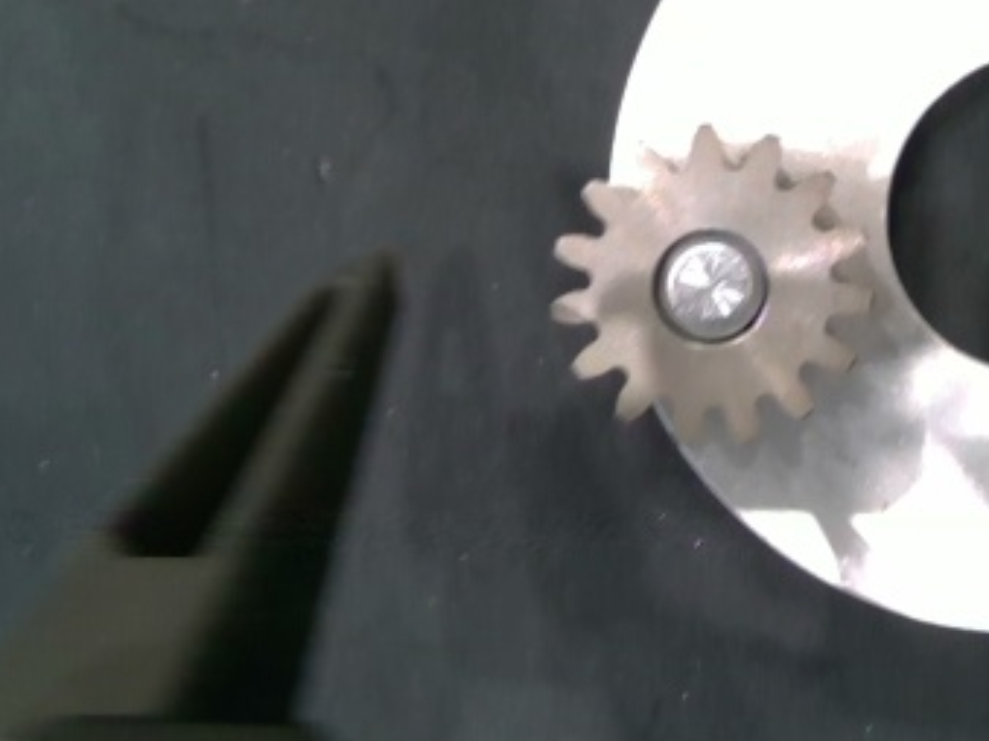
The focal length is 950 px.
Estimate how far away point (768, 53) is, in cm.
15.0
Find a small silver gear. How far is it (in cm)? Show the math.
Position in the image: (710, 301)
Endpoints: (575, 359), (845, 227)
Span in pixels = √((845 − 575)² + (359 − 227)²) = 301 px
Actual span ≈ 3.7 cm
Distance = focal length × actual span / span in pixels = 950 × 3.7 / 301 = 11.7 cm
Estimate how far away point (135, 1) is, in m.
0.159
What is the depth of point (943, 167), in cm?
15.8
